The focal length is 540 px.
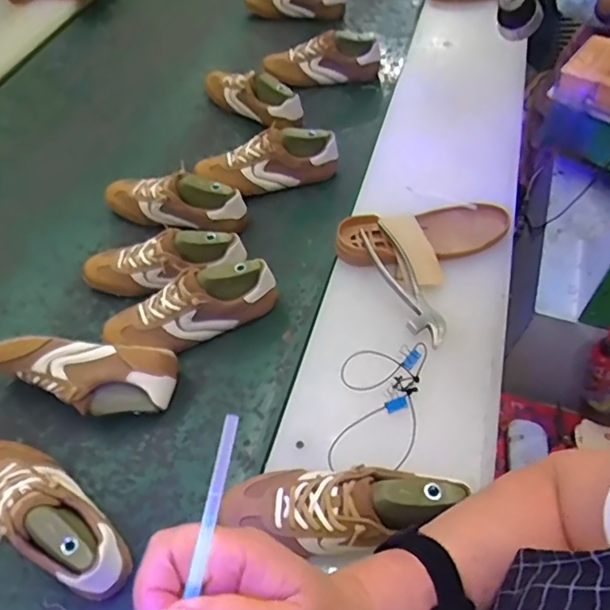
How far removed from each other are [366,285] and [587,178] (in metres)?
0.600

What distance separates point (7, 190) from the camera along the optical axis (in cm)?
98.0

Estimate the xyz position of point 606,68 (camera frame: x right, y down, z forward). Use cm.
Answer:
(56.4, -44.3, 101.4)

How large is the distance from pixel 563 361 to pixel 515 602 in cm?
72.8

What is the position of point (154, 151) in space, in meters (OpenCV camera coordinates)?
(-0.291, -0.297, 1.051)

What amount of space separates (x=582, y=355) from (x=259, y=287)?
55.9 centimetres

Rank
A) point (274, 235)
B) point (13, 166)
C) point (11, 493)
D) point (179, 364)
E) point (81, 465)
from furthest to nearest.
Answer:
point (13, 166)
point (274, 235)
point (179, 364)
point (81, 465)
point (11, 493)

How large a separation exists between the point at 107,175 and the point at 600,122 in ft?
2.852

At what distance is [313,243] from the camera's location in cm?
89.8

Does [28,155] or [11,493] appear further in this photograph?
[28,155]

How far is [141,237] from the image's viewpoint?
953 mm

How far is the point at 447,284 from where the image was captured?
74.4cm

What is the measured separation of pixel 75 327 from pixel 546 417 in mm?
792

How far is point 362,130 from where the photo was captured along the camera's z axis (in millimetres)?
1123

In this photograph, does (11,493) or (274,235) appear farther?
(274,235)

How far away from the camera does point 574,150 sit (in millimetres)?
1013

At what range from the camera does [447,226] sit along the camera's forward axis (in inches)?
34.04

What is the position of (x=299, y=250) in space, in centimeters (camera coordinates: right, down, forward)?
(-1.0, -9.0, 90.0)

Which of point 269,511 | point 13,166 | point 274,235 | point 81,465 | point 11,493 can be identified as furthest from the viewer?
point 13,166

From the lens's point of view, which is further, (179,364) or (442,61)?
(442,61)

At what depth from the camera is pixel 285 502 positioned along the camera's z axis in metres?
0.534

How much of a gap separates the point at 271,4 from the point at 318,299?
986 mm

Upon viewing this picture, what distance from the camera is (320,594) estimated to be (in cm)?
24.6
